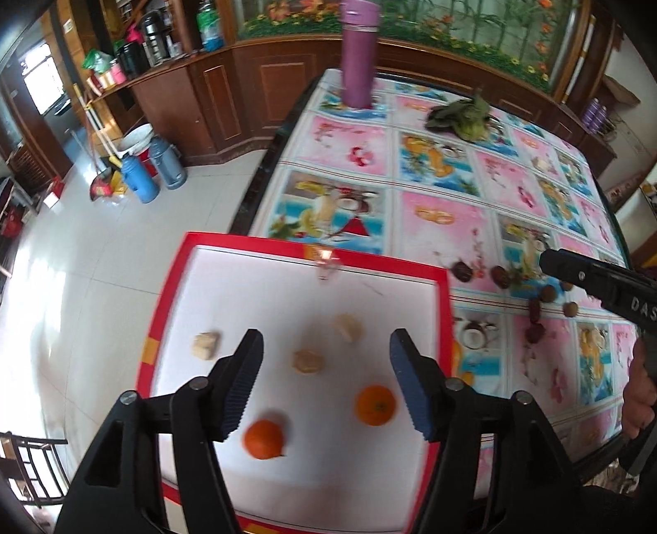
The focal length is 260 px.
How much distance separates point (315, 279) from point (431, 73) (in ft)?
4.184

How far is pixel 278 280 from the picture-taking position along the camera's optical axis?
0.779ft

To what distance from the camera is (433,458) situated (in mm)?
150

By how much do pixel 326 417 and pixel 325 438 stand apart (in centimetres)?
1.9

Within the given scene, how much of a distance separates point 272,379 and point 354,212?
0.661 feet

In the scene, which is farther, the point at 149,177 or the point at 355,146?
the point at 149,177

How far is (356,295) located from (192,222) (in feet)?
4.103

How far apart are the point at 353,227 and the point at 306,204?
0.060 meters

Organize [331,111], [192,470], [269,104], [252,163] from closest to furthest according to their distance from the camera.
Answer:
[192,470] < [331,111] < [269,104] < [252,163]

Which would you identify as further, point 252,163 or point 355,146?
point 252,163

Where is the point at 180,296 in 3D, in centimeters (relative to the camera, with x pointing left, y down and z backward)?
(15.0, 2.9, -22.5)

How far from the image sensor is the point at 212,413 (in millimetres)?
63

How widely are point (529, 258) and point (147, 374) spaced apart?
0.465 m

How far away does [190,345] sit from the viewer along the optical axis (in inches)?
8.05

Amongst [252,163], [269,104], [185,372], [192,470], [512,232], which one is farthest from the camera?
[252,163]

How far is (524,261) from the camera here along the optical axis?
0.267 metres

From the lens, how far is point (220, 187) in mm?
1313

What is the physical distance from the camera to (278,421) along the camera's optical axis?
178 mm

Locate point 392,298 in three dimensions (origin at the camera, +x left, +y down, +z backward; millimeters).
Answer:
(-60, 30, -233)

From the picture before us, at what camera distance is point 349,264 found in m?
0.237

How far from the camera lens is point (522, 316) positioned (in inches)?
9.19

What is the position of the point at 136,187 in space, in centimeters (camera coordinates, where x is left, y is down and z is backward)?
(115.7, -48.5, -116.1)

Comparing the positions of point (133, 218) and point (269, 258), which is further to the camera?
point (133, 218)
